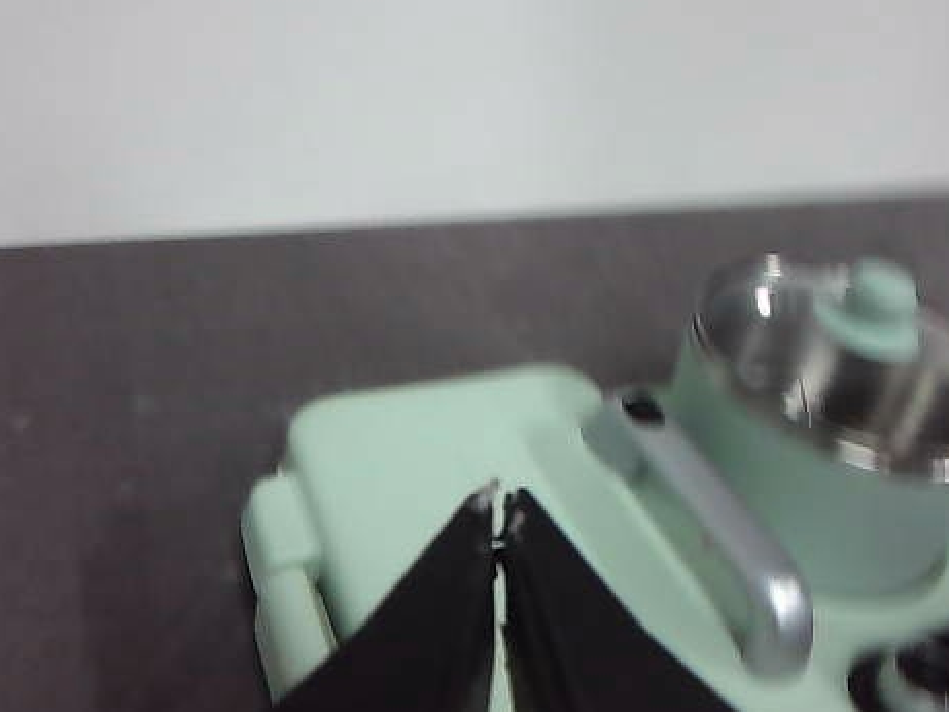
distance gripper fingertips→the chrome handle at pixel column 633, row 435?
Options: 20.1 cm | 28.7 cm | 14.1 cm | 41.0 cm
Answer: 28.7 cm
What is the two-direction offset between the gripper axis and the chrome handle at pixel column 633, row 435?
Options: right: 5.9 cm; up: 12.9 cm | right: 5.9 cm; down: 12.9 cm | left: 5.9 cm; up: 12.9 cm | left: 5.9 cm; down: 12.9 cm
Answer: right: 5.9 cm; down: 12.9 cm
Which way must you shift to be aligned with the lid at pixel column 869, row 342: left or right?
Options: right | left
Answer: right
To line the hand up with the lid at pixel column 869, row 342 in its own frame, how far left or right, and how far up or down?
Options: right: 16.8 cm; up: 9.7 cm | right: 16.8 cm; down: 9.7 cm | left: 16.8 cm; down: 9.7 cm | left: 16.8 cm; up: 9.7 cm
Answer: right: 16.8 cm; down: 9.7 cm
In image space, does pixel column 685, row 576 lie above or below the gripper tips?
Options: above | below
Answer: below
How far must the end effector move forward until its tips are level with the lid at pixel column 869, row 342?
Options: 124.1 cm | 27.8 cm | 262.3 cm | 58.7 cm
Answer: 27.8 cm
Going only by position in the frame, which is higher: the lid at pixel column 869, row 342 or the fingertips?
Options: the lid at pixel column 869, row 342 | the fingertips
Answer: the lid at pixel column 869, row 342
